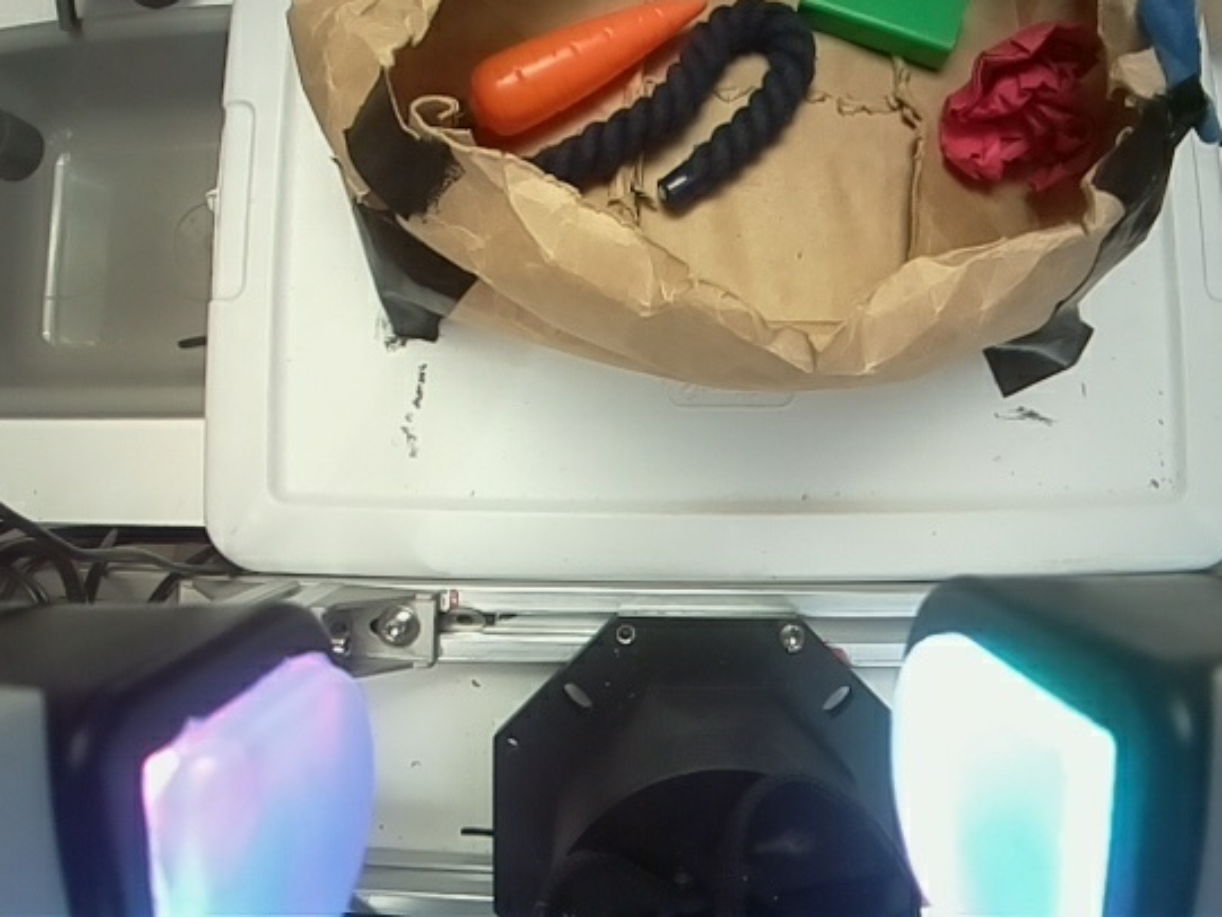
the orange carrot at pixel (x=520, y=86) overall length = 9.4 cm
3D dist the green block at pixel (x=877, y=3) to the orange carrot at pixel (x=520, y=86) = 14.1 cm
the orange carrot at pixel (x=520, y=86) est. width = 2.4 cm
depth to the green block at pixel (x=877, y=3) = 27.8 cm
